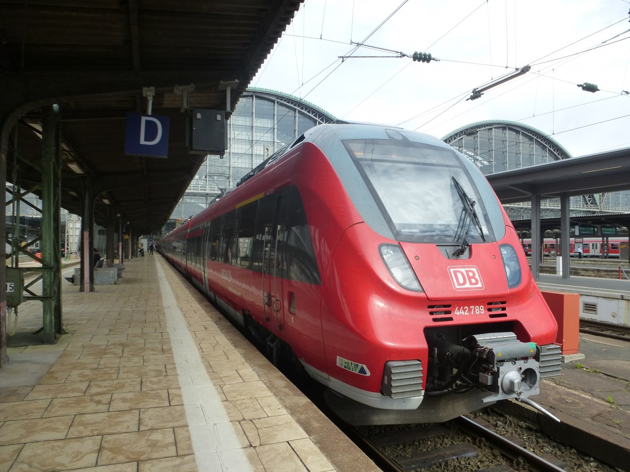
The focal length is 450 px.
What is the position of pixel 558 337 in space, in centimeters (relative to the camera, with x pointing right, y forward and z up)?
(375, 696, -156)

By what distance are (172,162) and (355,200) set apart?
1024cm

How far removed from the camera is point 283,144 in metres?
60.7

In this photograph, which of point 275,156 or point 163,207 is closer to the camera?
point 275,156

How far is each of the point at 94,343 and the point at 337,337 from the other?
4672 millimetres

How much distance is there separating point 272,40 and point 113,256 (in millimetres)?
19495

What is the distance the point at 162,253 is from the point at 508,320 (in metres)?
63.4

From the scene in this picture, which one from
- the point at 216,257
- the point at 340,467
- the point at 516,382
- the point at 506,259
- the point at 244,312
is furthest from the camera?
the point at 216,257

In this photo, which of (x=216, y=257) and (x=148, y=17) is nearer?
(x=148, y=17)

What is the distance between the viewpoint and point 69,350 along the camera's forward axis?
6.35m

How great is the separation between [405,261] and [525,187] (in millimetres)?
19836

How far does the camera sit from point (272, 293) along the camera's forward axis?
5.40m

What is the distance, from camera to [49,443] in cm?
325

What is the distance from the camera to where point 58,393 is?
444cm

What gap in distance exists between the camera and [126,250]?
151 feet

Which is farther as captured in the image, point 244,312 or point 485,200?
point 244,312

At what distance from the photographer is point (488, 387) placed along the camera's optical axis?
11.8 ft

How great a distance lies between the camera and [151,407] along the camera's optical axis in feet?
13.1

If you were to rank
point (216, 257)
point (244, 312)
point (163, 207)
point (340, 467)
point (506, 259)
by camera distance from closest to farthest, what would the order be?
point (340, 467), point (506, 259), point (244, 312), point (216, 257), point (163, 207)

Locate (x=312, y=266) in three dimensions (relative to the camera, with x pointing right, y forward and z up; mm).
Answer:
(-22, 4281, -291)

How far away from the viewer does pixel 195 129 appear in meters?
7.23

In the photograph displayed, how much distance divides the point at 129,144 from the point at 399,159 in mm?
4470

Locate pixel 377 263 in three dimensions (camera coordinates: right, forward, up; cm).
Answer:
(52, 380, -23)
